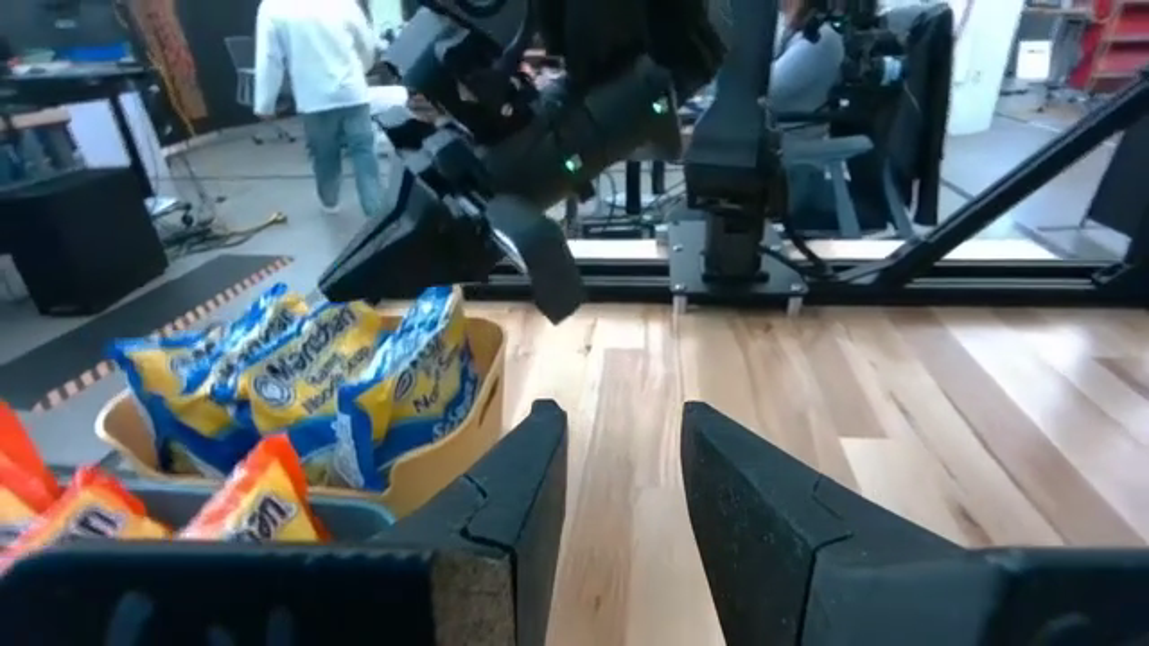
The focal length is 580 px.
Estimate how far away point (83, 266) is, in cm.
268.9
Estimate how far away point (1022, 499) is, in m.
0.329
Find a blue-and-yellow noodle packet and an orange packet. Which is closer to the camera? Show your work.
Blue-and-yellow noodle packet: at (408, 401), depth ≈ 27.9 cm
Orange packet: at (257, 512), depth ≈ 20.4 cm
Depths: 20.4 < 27.9
Closer to the camera: orange packet
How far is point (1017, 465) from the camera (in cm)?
35.3
